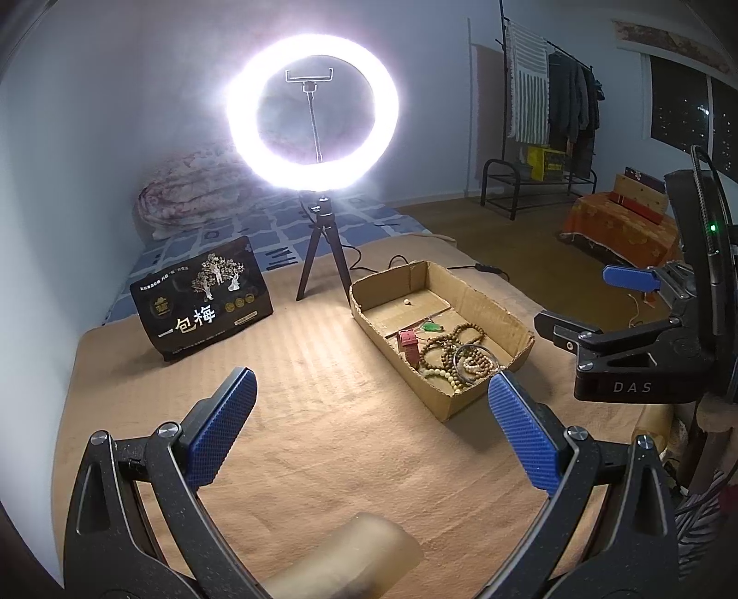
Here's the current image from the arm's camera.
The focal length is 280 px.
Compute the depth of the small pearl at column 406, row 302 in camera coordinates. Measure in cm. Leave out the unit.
51.3
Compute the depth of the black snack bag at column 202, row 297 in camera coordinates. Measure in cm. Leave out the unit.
42.4
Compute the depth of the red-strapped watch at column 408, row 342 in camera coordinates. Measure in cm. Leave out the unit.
35.9
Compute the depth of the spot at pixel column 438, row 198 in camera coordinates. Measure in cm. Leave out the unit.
212.9
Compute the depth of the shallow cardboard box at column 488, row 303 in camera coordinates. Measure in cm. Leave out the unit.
41.9
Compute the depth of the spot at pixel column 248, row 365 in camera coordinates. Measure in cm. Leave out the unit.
40.9
